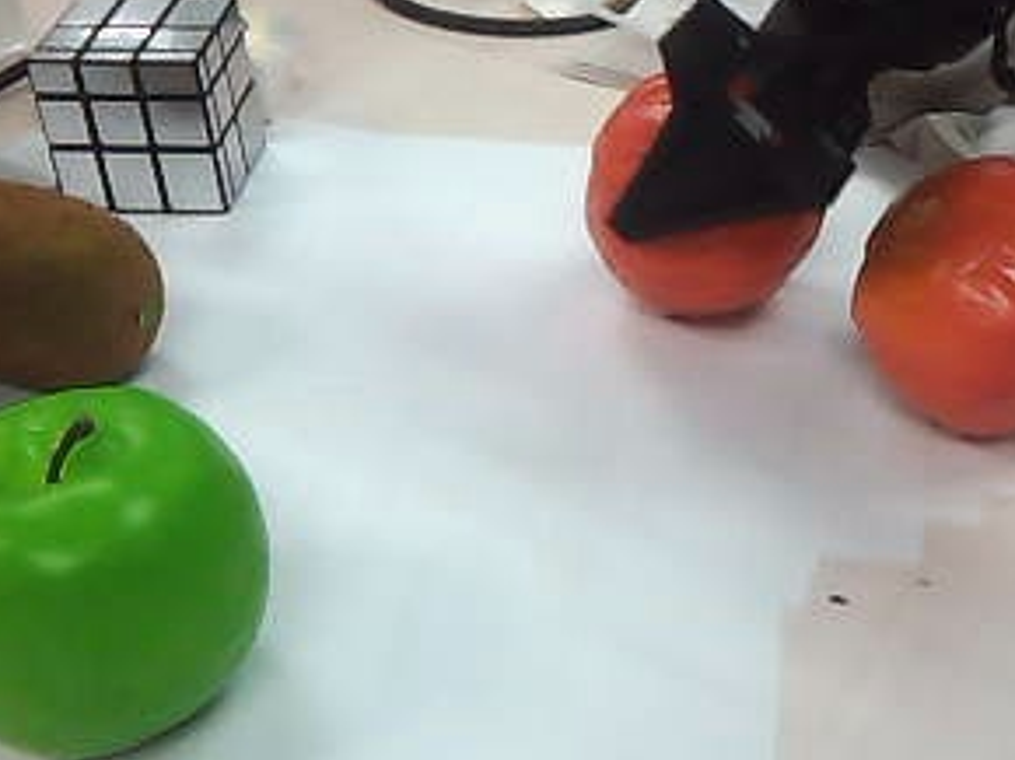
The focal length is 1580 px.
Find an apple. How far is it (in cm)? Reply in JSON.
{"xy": [75, 576], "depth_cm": 32.8}
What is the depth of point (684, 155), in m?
0.441
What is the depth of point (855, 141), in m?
0.405
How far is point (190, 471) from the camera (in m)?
0.350
